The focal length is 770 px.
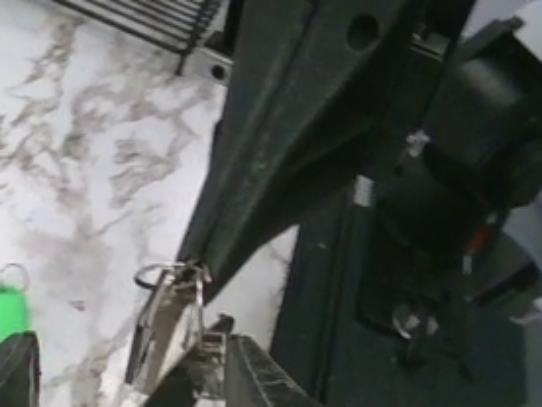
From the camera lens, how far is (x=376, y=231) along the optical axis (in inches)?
21.08

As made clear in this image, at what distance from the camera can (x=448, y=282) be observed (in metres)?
0.525

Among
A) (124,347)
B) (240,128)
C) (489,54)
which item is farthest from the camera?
(489,54)

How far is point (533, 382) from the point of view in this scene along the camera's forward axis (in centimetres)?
50.0

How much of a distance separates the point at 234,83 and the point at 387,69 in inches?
1.85

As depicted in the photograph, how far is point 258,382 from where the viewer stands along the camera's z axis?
0.116 meters

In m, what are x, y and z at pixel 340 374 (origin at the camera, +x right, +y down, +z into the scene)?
(0.039, 0.098, 0.447)

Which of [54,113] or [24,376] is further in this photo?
[54,113]

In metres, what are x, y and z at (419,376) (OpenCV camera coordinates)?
(0.086, 0.103, 0.466)

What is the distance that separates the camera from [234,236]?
206 mm

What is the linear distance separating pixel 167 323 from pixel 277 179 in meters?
0.049

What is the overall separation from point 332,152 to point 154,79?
0.359 metres

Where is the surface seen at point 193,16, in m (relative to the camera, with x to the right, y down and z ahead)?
(-0.066, -0.154, 0.644)

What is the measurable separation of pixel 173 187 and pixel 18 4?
0.205m

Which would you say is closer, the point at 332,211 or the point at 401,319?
the point at 401,319

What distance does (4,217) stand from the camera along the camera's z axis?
1.407ft

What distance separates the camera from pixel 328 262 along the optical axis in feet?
1.669

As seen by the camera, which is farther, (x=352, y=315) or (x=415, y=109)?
(x=352, y=315)

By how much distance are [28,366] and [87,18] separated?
20.01 inches

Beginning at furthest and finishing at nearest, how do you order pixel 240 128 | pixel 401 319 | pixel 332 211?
pixel 332 211 > pixel 401 319 > pixel 240 128

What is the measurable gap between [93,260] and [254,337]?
102mm

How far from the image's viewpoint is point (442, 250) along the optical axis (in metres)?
0.525

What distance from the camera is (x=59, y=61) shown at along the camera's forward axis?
0.547m
